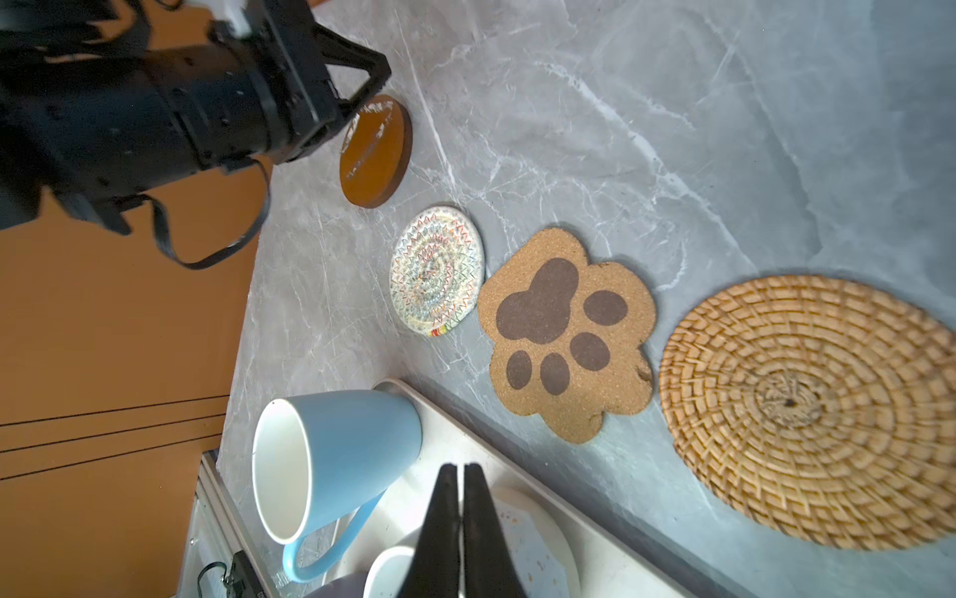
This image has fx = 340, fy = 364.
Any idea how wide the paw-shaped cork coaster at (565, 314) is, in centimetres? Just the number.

12.5

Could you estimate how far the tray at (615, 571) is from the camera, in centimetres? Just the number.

18.7

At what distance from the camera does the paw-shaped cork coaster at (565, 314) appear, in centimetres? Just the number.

21.5

